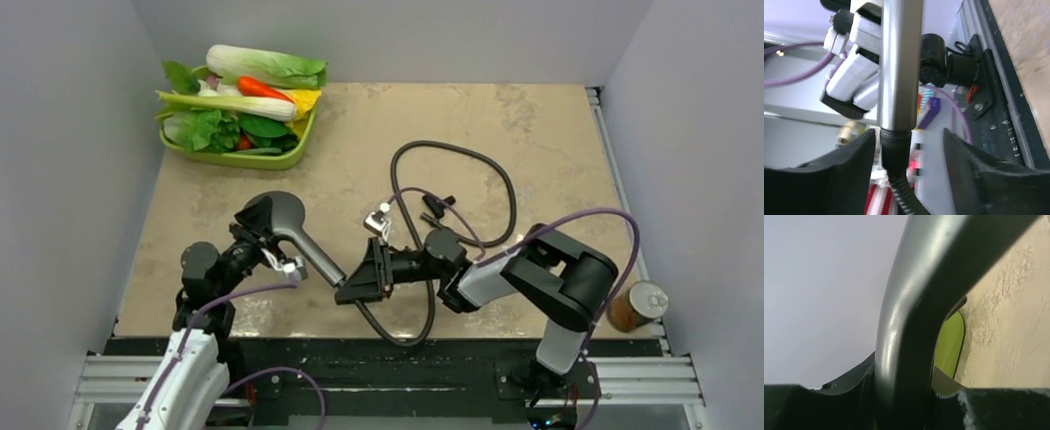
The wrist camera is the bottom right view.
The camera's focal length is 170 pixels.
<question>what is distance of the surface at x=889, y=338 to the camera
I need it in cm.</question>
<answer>Approx. 6.5 cm</answer>
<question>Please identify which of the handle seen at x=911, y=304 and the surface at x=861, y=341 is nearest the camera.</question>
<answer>The handle seen at x=911, y=304</answer>
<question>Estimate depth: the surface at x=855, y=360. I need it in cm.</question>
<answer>Approx. 65.9 cm</answer>
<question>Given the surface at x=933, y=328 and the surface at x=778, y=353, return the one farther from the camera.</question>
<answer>The surface at x=778, y=353</answer>
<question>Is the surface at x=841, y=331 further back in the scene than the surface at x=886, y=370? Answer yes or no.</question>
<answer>Yes</answer>
